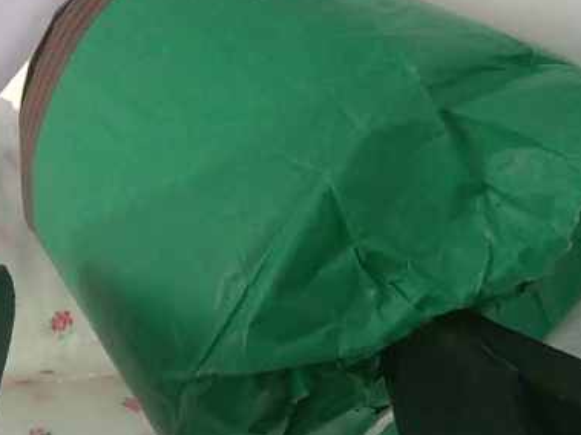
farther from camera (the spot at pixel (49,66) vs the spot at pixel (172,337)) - The spot at pixel (49,66)
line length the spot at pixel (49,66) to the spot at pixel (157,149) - 5.4 cm
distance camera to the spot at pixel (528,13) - 18.9 cm
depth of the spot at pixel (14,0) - 41.1 cm
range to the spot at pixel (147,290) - 12.9 cm
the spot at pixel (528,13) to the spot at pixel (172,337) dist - 13.4 cm
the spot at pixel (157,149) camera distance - 13.5 cm
